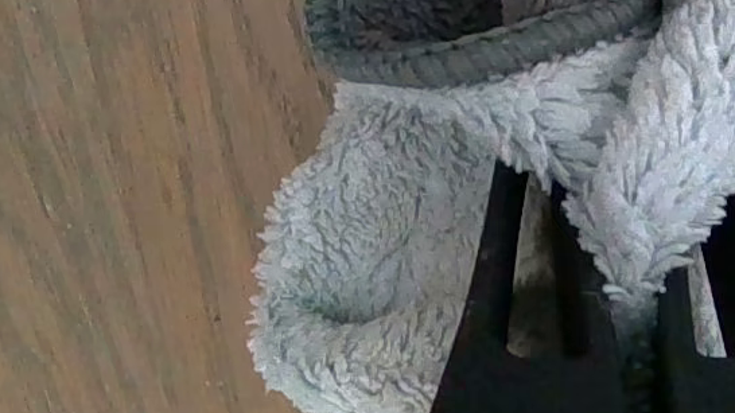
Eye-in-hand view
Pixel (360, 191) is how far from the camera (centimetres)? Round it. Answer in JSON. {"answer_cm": 13}
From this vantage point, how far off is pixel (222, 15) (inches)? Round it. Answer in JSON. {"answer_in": 6}
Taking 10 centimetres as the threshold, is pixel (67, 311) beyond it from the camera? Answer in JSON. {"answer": true}
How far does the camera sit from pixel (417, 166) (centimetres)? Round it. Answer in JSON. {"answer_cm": 13}
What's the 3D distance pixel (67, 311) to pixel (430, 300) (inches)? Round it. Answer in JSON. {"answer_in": 3}
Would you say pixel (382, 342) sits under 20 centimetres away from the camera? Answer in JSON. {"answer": true}
